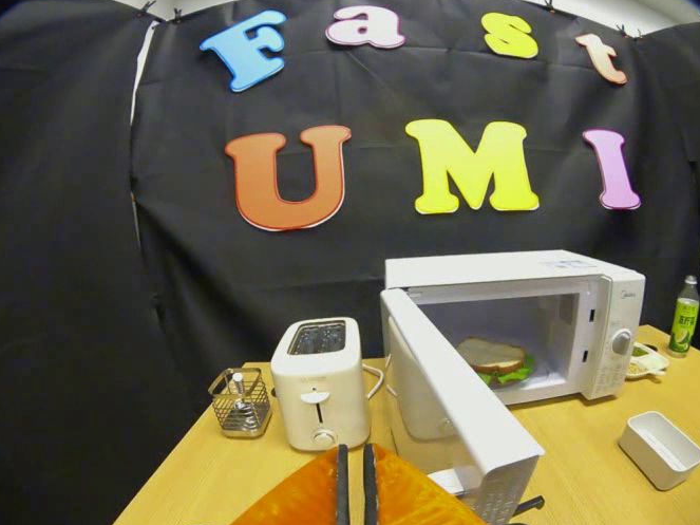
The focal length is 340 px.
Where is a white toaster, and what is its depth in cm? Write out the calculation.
Pixel: (321, 386)
Opposite edges: (276, 390), (364, 379)
Span in the image = sqrt((364 - 276)^2 + (390 - 379)^2) = 89 px
Actual span: about 11.7 cm
Distance = focal length * actual span / span in the image = 340 * 11.7 / 89 = 44.7 cm
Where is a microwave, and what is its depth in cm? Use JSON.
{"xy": [527, 322], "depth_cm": 62.2}
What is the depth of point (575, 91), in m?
0.697
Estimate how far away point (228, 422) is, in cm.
46.8
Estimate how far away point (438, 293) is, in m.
0.447
